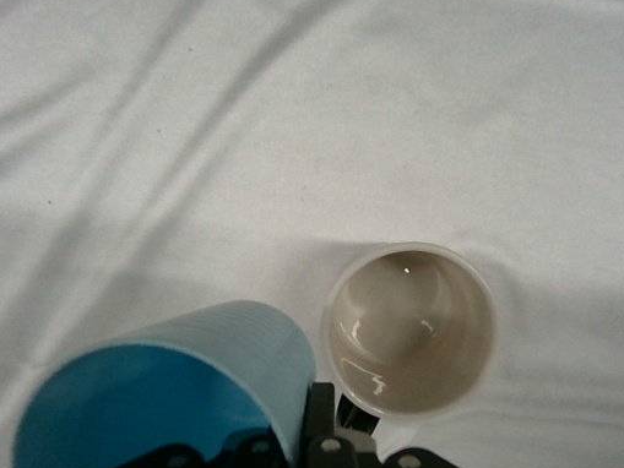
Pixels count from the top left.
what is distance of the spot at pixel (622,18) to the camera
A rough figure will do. I'd estimate 12 in.
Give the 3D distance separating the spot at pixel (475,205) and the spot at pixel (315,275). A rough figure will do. My estimate is 5 in.
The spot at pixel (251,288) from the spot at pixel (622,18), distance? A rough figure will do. Somewhere around 12 in.
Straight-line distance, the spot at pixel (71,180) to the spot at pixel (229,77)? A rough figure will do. About 5 in, straight-line.
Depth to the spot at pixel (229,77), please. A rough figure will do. Its depth is about 13 in.
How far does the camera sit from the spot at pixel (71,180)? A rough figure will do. 13 in or so.
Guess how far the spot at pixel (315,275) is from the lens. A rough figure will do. Around 13 in.
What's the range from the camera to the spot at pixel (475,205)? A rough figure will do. 13 in.
